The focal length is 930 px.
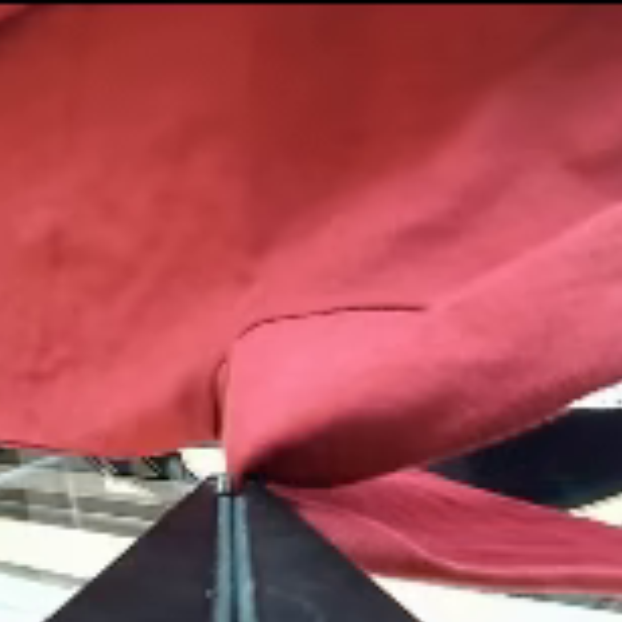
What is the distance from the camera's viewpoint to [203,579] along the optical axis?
0.383 ft

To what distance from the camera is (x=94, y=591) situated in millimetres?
111

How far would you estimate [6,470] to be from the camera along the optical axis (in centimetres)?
48.6

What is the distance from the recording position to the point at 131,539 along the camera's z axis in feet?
1.424

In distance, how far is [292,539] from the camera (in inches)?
5.16

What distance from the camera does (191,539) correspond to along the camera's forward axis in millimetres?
129

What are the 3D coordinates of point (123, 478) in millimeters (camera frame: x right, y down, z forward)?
(-90, 81, 437)

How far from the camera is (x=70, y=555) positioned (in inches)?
18.04

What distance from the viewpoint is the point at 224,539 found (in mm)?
133

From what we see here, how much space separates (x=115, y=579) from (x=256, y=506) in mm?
33

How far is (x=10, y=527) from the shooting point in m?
0.486

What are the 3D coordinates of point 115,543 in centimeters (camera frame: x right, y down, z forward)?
(-9.5, 11.4, 44.0)

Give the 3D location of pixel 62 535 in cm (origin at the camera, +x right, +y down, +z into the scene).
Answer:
(-12.8, 11.5, 46.1)
